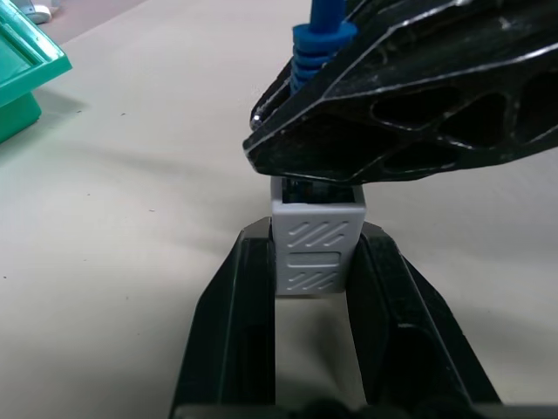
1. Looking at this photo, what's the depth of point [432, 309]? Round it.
Estimated at 6 cm.
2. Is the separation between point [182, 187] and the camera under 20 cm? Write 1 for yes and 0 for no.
1
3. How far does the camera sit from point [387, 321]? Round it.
I'd estimate 6 cm.
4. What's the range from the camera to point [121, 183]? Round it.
Point [121, 183] sits about 14 cm away.
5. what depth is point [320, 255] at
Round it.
Maybe 8 cm.
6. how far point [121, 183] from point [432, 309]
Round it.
Looks like 12 cm.
